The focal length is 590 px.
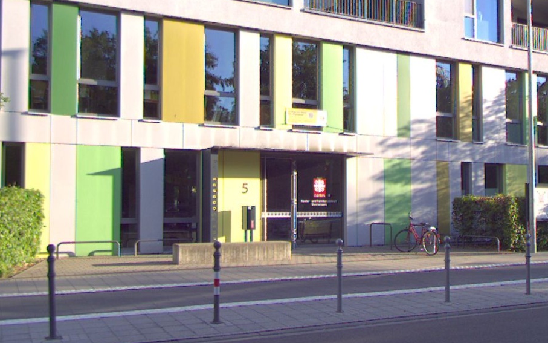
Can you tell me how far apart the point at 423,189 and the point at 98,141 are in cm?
1150

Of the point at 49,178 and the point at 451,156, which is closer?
the point at 49,178

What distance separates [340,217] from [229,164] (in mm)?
4354

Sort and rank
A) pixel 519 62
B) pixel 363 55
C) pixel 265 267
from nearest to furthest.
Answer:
pixel 265 267 < pixel 363 55 < pixel 519 62

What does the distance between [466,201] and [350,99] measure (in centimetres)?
530

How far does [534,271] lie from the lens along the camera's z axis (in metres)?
12.6

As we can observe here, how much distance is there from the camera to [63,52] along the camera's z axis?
16.6 m

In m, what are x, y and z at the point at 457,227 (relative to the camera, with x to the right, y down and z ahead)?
(6.38, 1.86, 20.28)

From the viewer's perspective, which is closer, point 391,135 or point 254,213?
point 254,213

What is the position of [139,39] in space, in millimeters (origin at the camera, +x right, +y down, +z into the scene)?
(-3860, -3644, 17477)

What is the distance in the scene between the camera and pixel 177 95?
17844 mm

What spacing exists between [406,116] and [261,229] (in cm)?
689

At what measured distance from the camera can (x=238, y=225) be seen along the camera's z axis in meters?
18.5

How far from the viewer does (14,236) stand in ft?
43.5

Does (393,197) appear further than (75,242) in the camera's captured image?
Yes

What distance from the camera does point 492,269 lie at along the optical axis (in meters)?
12.7

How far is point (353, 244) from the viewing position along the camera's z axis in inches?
740

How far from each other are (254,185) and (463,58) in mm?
10009

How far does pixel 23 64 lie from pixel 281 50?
765 centimetres

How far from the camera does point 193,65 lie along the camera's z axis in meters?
18.1

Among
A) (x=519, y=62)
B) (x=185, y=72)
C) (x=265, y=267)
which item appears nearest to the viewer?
(x=265, y=267)

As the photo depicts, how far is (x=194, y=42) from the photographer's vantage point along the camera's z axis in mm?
18172

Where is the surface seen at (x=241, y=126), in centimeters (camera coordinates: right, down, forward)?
(-97, -133, 1869)
